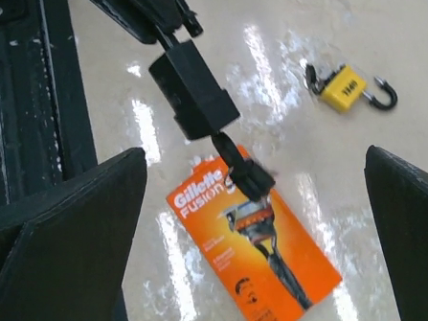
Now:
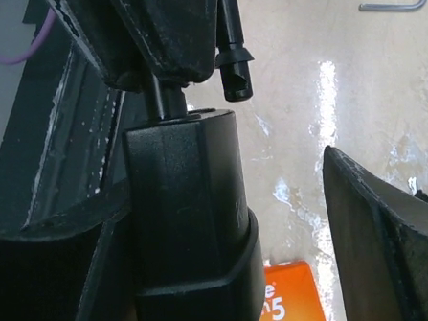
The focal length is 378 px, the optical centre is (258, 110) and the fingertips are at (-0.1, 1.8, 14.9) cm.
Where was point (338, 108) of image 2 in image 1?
[228, 30]
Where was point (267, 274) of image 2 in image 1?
[202, 169]
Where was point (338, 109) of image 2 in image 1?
[228, 31]
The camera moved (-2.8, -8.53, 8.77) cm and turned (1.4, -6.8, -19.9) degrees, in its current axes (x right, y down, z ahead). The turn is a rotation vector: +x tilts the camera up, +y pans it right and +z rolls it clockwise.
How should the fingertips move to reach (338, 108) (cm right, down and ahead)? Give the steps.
Match in image 1: (228, 30)
Lens distortion: small
With the camera's turn undone = (228, 30) rotated by (-1.4, 6.8, 19.9) degrees = (299, 42)
Parallax in y = 42 - 108 = -66 px
Pixels from centre = 42 - 110 = -68 px
Depth = (focal length * move down - pixels from centre * move ahead) / parallax = (378 * (-8.53) - (-68) * 8.77) / (-66) = (-3224.34 - (-596.36)) / (-66) = -2627.98 / (-66) = 39.8 cm
Right of the camera = (x - centre x) * depth / focal length = (338 - 258) * 39.8 / 378 = 8.4 cm
Down from the camera = (y - centre y) * depth / focal length = (108 - 110) * 39.8 / 378 = -0.2 cm
Offset = (right, down, depth) - fingertips = (8.4, -0.2, 39.8) - (-0.1, 1.8, 14.9) = (8.5, -2.0, 24.9) cm
If I closed now, would that point be between the fingertips? no
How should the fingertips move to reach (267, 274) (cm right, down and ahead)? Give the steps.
Match in image 1: (202, 169)
Lens distortion: small
With the camera's turn undone = (202, 169) rotated by (-1.4, 6.8, 19.9) degrees = (228, 163)
Parallax in y = 163 - 274 = -111 px
Pixels from centre = 163 - 110 = 53 px
Depth = (focal length * move down - pixels from centre * move ahead) / parallax = (378 * (-8.53) - 53 * 8.77) / (-111) = (-3224.34 - 464.81) / (-111) = -3689.15 / (-111) = 33.2 cm
Right of the camera = (x - centre x) * depth / focal length = (267 - 258) * 33.2 / 378 = 0.8 cm
Down from the camera = (y - centre y) * depth / focal length = (274 - 110) * 33.2 / 378 = 14.4 cm
Offset = (right, down, depth) - fingertips = (0.8, 14.4, 33.2) - (-0.1, 1.8, 14.9) = (0.9, 12.6, 18.3) cm
If I closed now, would that point be between the fingertips? no
